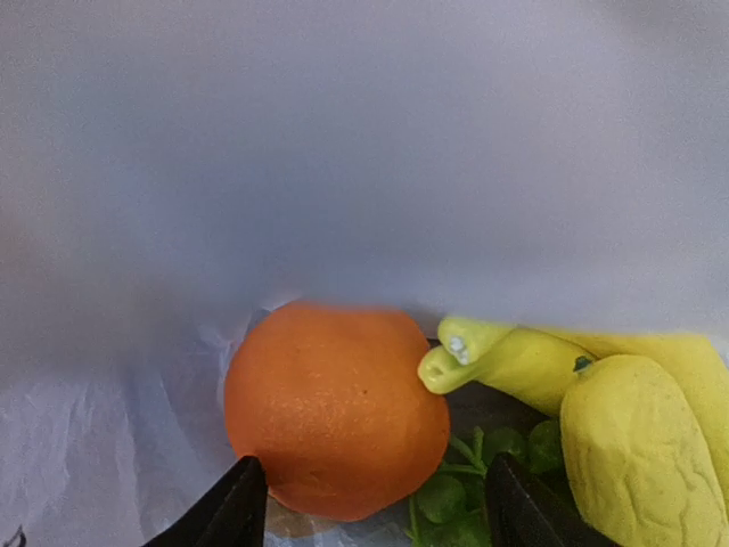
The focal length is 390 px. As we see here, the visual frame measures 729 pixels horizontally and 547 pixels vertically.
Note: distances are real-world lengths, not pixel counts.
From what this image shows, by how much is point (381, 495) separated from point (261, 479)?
32mm

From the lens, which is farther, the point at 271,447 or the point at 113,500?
the point at 113,500

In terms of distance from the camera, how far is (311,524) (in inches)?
5.01

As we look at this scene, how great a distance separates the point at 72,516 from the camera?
128 mm

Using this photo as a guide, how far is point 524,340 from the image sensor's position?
9.9 centimetres

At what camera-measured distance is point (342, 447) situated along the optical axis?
90mm

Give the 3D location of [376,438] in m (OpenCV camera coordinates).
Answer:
(0.002, 0.042, 0.090)

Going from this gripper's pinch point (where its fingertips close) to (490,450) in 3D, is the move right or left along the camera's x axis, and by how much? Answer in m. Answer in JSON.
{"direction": "right", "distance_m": 0.037}

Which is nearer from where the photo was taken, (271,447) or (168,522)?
(271,447)

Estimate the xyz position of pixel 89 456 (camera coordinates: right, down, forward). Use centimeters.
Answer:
(-14.0, 9.3, 14.2)

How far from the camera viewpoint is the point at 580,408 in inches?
3.42

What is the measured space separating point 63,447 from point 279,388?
0.517ft

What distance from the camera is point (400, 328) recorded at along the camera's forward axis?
10.7 cm

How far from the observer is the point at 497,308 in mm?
103

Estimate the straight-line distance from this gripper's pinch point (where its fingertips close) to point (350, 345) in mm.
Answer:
37

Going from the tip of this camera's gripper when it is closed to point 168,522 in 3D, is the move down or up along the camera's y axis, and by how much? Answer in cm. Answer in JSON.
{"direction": "down", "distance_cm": 5.8}

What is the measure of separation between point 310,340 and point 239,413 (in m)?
0.030

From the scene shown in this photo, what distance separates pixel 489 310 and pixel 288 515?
4.32 inches

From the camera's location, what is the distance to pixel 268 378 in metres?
0.097

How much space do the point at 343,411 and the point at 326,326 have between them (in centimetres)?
2.4

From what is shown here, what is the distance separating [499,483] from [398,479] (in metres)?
0.026

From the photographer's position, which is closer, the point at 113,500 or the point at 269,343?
the point at 269,343

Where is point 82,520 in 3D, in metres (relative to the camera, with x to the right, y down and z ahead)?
(-0.145, 0.126, 0.129)

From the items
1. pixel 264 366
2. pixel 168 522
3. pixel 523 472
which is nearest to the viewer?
pixel 523 472

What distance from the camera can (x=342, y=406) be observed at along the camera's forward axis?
0.092 m

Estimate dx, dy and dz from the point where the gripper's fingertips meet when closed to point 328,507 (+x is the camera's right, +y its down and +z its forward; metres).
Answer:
(-0.013, 0.010, 0.000)

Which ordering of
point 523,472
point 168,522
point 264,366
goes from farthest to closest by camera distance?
point 168,522 > point 264,366 > point 523,472
